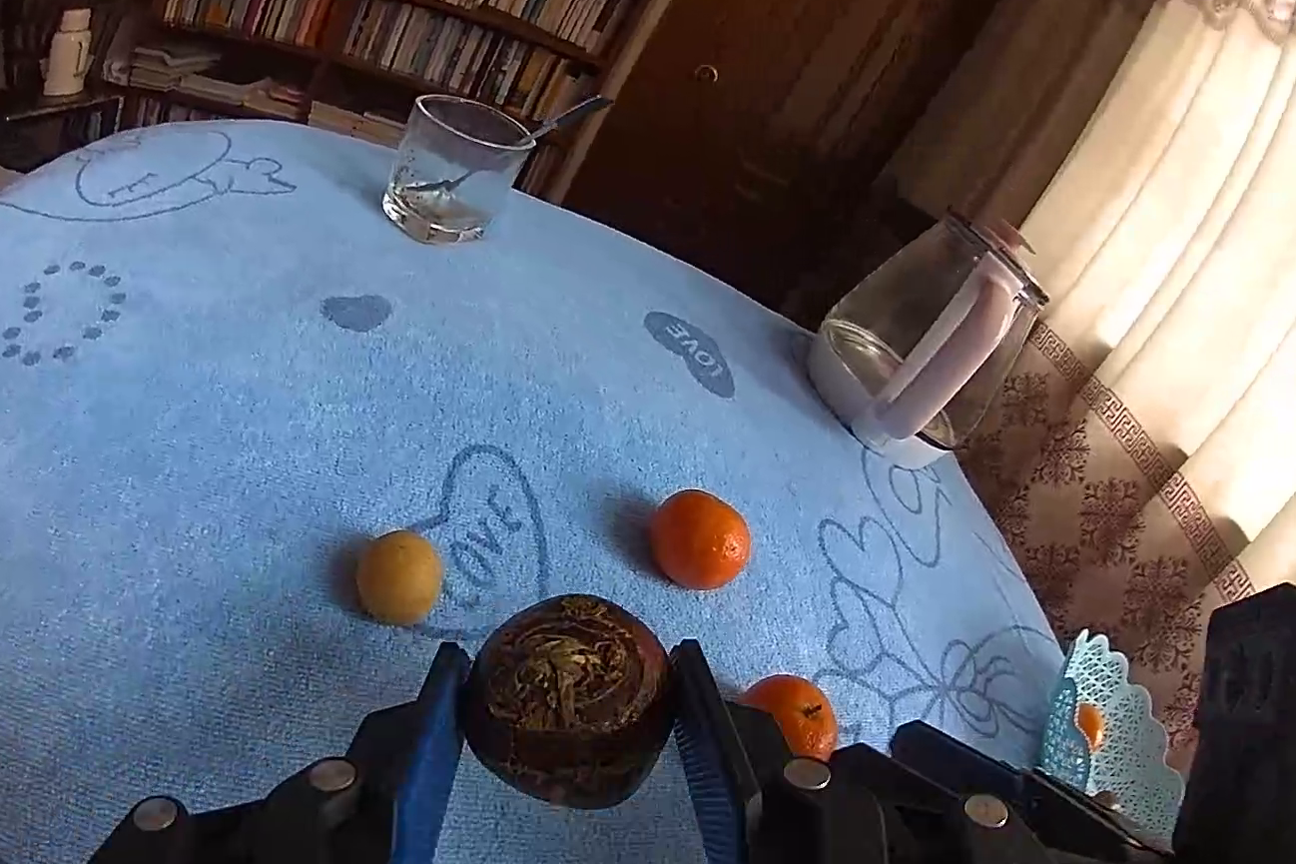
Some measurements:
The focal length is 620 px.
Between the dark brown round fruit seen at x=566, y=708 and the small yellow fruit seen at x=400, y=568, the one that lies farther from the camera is the small yellow fruit.
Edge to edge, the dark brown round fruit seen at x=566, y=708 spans 37 millimeters.
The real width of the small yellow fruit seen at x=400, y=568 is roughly 24 millimeters.
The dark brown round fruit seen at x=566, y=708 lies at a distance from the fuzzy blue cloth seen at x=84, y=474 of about 157 millimeters.
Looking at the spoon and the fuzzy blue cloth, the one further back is the spoon.
